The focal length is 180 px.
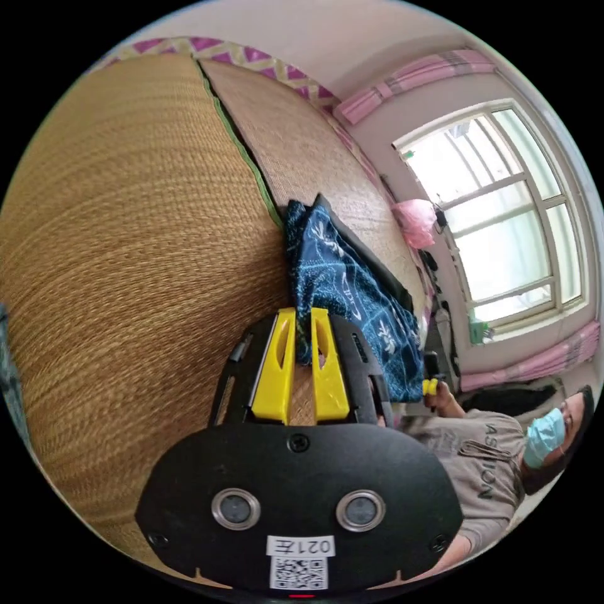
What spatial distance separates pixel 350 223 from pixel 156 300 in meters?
0.471

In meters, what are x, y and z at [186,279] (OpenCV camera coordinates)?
(-0.123, -0.028, 0.158)

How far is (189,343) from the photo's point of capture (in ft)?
0.488

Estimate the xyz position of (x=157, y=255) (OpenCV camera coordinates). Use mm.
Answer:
(-151, -53, 139)

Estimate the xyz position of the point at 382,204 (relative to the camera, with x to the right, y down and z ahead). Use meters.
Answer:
(0.431, -0.571, 0.837)

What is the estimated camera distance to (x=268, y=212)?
0.846 feet

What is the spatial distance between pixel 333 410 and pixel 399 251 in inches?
33.91

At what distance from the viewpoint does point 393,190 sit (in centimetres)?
130.1

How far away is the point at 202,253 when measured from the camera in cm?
17.4

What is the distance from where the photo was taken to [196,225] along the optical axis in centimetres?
17.3

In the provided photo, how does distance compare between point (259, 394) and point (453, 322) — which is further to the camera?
point (453, 322)

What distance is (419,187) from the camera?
3.863 ft

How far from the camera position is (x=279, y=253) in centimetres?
25.1

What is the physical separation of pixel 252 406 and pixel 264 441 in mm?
19

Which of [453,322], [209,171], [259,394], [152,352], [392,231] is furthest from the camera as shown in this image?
[453,322]

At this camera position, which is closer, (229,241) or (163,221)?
(163,221)

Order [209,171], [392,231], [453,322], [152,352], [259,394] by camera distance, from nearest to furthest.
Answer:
[259,394] < [152,352] < [209,171] < [392,231] < [453,322]

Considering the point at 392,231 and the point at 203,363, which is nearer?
the point at 203,363

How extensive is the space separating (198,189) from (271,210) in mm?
121

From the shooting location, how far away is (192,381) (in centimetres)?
14.1

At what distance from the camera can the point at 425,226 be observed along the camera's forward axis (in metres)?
0.919

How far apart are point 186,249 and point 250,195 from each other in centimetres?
14.1

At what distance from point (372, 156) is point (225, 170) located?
1.769m
